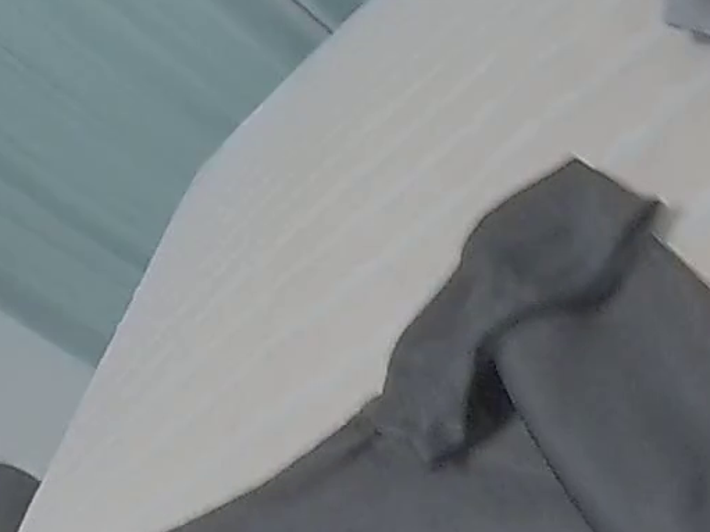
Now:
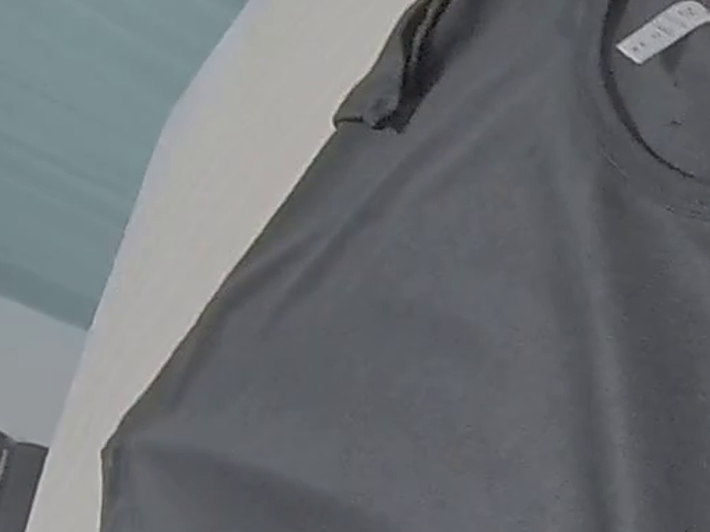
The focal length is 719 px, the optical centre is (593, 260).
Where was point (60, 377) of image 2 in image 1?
[55, 410]
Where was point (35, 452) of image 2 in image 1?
[21, 480]
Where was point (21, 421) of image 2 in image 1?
[8, 445]
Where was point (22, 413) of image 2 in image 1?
[9, 437]
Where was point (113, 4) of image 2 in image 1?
[156, 38]
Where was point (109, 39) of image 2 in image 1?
[148, 73]
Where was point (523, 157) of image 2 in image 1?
out of view
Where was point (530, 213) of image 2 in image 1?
out of view
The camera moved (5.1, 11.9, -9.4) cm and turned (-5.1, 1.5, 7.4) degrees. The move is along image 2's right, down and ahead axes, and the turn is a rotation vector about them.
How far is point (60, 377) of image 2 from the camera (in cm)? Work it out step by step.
Match in image 1: (55, 410)
Lens distortion: too large to triangulate
Estimated depth ~ 218.5 cm
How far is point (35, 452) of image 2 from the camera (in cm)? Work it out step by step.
Match in image 1: (21, 480)
Lens distortion: too large to triangulate
Estimated depth ~ 196.1 cm
